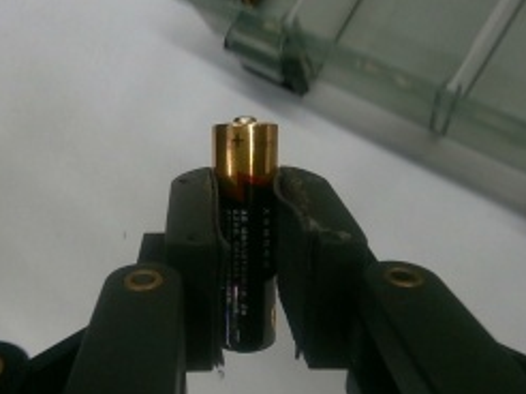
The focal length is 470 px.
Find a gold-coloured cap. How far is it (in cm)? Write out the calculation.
Pixel: (244, 138)
Edges: (214, 157), (276, 154)
Size in pixels = sqrt((276 - 214)^2 + (157 - 154)^2) = 62 px
Physical size ≈ 1.2 cm
Depth = focal length * physical size / size in pixels = 470 * 1.2 / 62 = 9.1 cm
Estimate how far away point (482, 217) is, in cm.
14.7
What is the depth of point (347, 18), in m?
0.167
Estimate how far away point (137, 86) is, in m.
0.200
